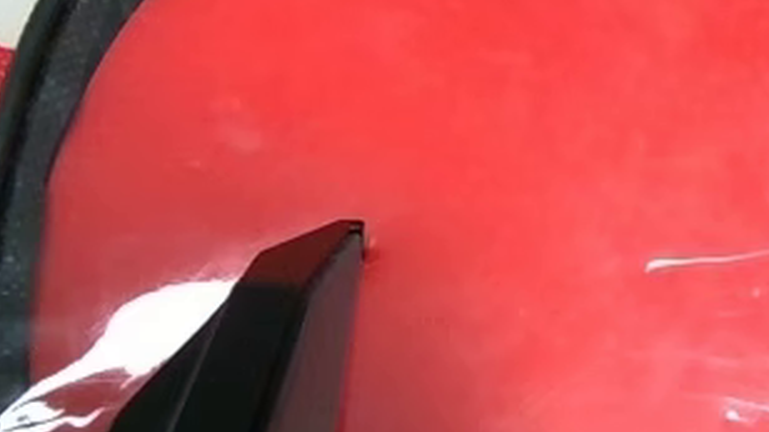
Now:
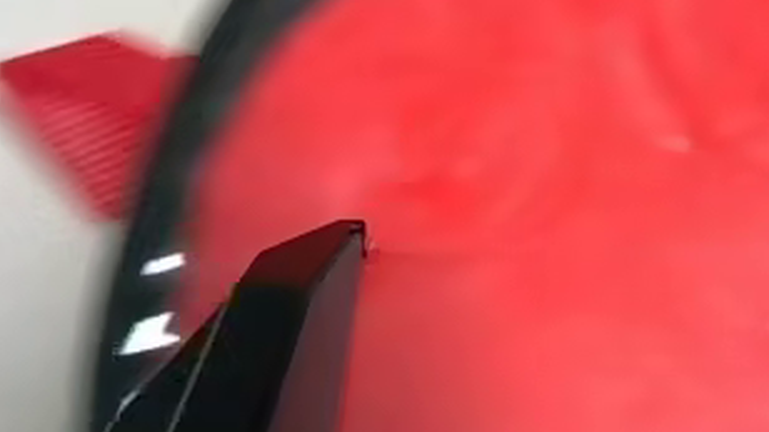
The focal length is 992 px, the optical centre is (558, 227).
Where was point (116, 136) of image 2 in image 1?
out of view
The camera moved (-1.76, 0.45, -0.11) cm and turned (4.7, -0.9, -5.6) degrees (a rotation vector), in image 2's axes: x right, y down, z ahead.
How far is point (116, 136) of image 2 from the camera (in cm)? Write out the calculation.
In image 1: out of view, so can't triangulate
Depth ≈ 15.2 cm
